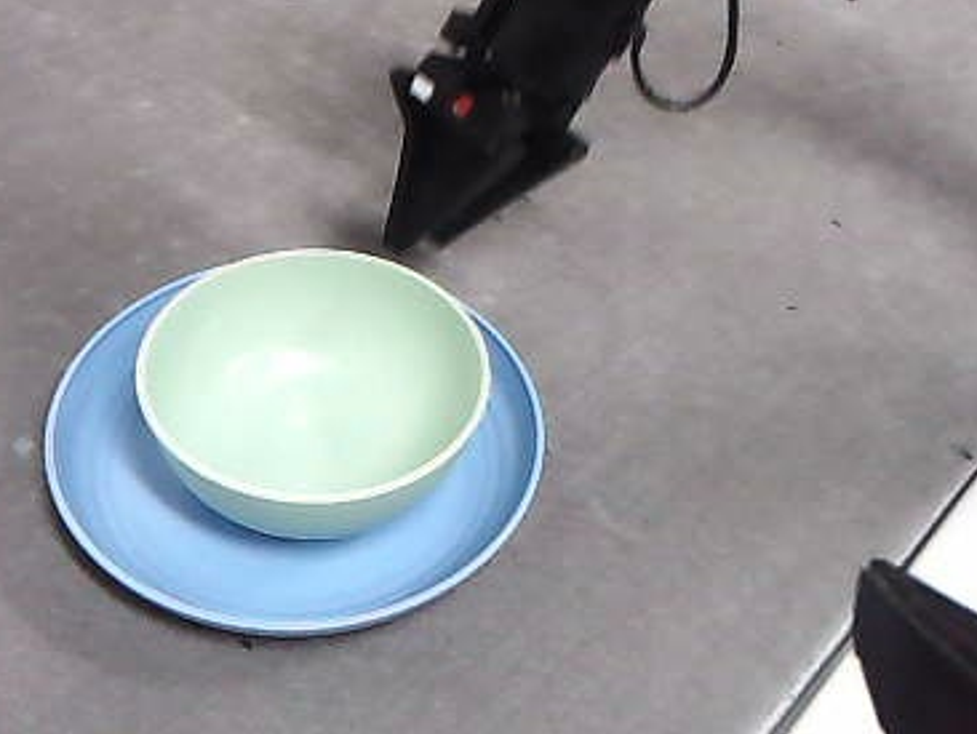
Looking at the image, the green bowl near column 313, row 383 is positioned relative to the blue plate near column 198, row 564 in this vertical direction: up.
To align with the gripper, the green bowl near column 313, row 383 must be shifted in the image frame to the right.
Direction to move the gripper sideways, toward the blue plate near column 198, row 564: left.
